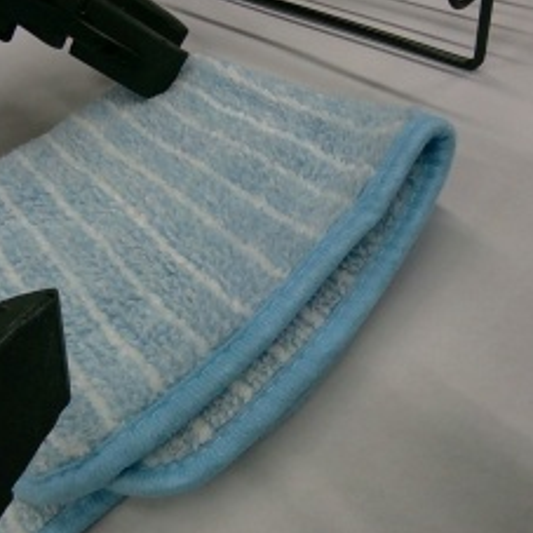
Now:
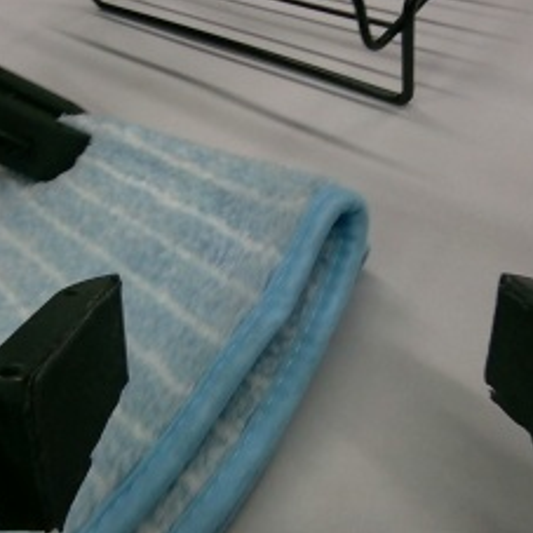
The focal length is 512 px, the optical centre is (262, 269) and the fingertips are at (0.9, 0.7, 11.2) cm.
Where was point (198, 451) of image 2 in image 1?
[286, 330]
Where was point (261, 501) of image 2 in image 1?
[337, 383]
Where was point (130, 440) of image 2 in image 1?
[229, 312]
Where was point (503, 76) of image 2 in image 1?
out of view
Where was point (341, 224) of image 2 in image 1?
[429, 149]
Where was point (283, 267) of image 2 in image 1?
[377, 178]
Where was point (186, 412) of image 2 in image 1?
[282, 291]
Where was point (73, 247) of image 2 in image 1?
[176, 161]
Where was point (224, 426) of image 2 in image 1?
[310, 311]
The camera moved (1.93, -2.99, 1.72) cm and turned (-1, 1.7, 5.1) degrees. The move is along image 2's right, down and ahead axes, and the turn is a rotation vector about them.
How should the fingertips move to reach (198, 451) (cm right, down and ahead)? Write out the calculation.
Match in image 1: (286, 330)
Lens distortion: small
Corrected for the turn = (286, 330) rotated by (1, -1.7, -5.1) degrees = (276, 319)
Parallax in y = 319 - 451 = -132 px
Pixels from centre = 319 - 269 = 50 px
Depth = (focal length * move down - pixels from centre * move ahead) / parallax = (512 * (-2.99) - 50 * 1.72) / (-132) = (-1530.88 - 86) / (-132) = -1616.88 / (-132) = 12.2 cm
Right of the camera = (x - centre x) * depth / focal length = (198 - 262) * 12.2 / 512 = -1.5 cm
Down from the camera = (y - centre y) * depth / focal length = (451 - 269) * 12.2 / 512 = 4.3 cm
From the fingertips = (right, down, depth) - fingertips = (-1.5, 4.3, 12.2) - (0.9, 0.7, 11.2) = (-2.4, 3.6, 1.0) cm
Would the fingertips close on that exact spot? no
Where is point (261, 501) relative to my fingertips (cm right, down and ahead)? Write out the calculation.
Match in image 1: (337, 383)
Lens distortion: small
Corrected for the turn = (337, 383) rotated by (1, -1.7, -5.1) degrees = (331, 367)
Parallax in y = 367 - 501 = -134 px
Pixels from centre = 367 - 269 = 98 px
Depth = (focal length * move down - pixels from centre * move ahead) / parallax = (512 * (-2.99) - 98 * 1.72) / (-134) = (-1530.88 - 168.56) / (-134) = -1699.44 / (-134) = 12.7 cm
Right of the camera = (x - centre x) * depth / focal length = (261 - 262) * 12.7 / 512 = 0.0 cm
Down from the camera = (y - centre y) * depth / focal length = (501 - 269) * 12.7 / 512 = 5.8 cm
From the fingertips = (right, down, depth) - fingertips = (0.0, 5.8, 12.7) - (0.9, 0.7, 11.2) = (-0.9, 5.1, 1.5) cm
Would the fingertips close on that exact spot? no
